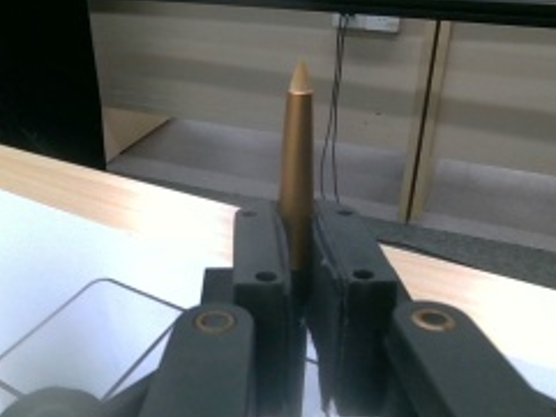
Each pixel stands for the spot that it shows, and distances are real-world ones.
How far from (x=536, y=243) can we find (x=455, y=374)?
5.458 ft

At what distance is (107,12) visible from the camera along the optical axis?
5.499ft

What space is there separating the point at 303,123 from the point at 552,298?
350 mm

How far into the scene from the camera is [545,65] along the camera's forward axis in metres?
1.249

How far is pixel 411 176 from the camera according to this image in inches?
60.82

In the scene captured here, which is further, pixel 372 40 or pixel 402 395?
pixel 372 40

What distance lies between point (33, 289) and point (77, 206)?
15.3cm

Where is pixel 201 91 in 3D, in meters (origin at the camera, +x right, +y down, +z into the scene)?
(-0.260, -0.399, 1.687)

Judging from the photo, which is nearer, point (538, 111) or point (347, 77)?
point (538, 111)

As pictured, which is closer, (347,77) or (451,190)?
(347,77)

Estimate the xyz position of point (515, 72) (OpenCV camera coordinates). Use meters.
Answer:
(0.589, -0.339, 1.282)

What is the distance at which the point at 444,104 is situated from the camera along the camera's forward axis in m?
1.394

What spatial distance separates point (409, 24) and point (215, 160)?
3.011ft

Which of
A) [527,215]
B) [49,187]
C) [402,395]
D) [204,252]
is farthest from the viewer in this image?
[527,215]

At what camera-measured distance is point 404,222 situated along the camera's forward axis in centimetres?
165.2

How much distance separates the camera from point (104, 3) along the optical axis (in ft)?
5.442

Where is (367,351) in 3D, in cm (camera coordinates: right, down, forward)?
(1.4, 2.3, 8.0)

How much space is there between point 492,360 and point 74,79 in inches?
58.48

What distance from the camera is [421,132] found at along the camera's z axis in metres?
1.458

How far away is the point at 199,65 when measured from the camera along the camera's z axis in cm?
163.7

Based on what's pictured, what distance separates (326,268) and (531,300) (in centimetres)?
34.3

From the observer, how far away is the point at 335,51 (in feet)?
4.649

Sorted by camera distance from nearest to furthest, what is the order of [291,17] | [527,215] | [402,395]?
[402,395], [291,17], [527,215]
